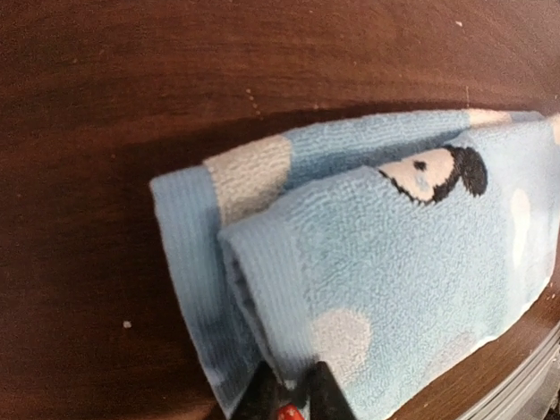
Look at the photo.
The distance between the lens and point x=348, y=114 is 99 millimeters.
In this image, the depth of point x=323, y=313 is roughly 82 millimeters.
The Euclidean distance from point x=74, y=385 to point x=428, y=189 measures 139 millimeters.
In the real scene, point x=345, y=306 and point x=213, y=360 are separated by 43 millimeters, point to point.
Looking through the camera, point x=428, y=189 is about 89 millimeters away.
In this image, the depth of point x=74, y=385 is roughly 76 millimeters.
